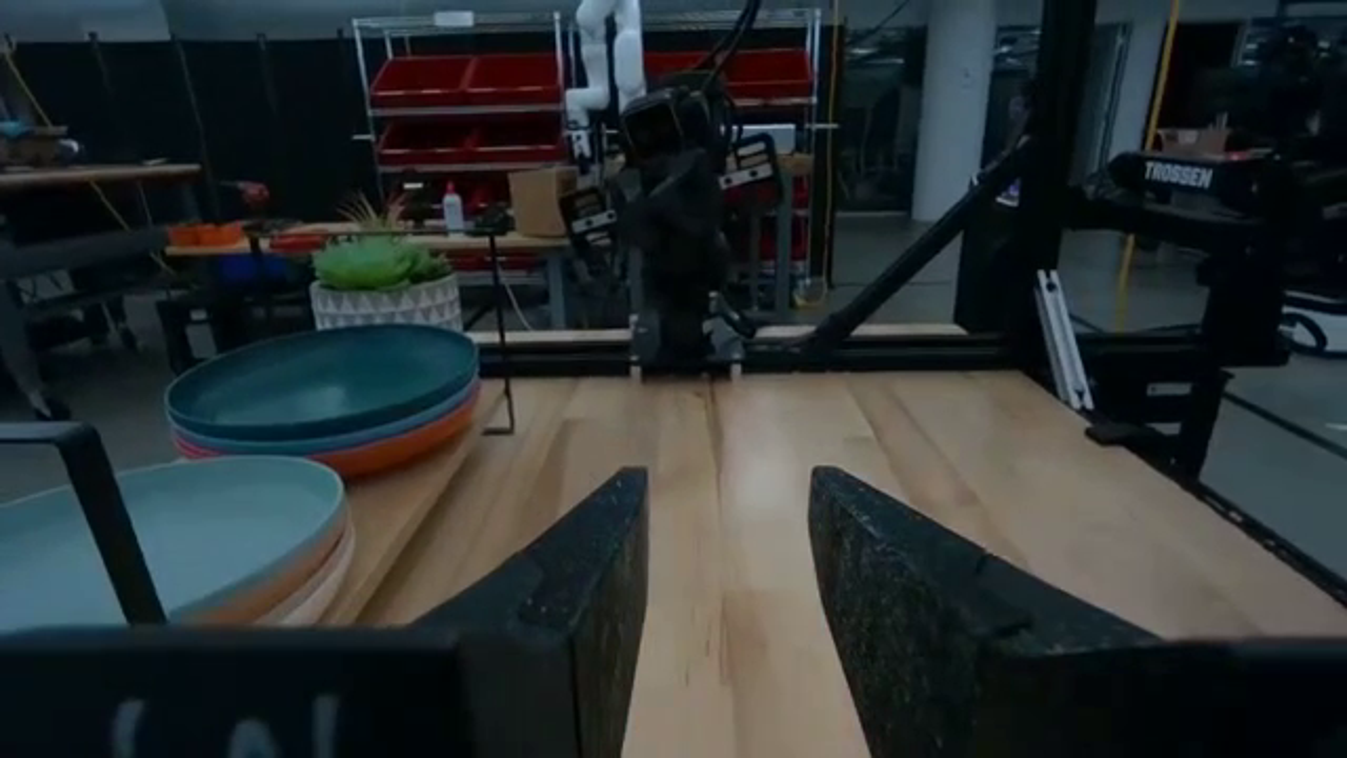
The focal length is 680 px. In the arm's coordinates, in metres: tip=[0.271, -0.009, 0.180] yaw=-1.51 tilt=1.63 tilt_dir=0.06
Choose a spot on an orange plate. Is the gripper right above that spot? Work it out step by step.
Orange plate: pixel (358, 462)
Going straight down, the gripper lands: below the picture
Error right in the picture ≈ -0.204 m
Error up in the picture ≈ 0.277 m
Picture right, in the arm's axes = (cos(yaw), sin(yaw)) = (cos(-1.51), sin(-1.51)) = (0.061, -0.998)
Picture up, in the arm's axes = (-sin(yaw), cos(yaw)) = (0.998, 0.061)
Move = error right × picture right + error up × picture up = -0.204 × (0.061, -0.998) + 0.277 × (0.998, 0.061) = (0.264, 0.220) m
New position = tip + move = (0.271, -0.009) + (0.264, 0.220) = (0.535, 0.211) m
Distance to move = √(0.264² + 0.220²) = 0.344 m
Lined up (within 0.02 m)? 0.344 ≥ 0.02, so no
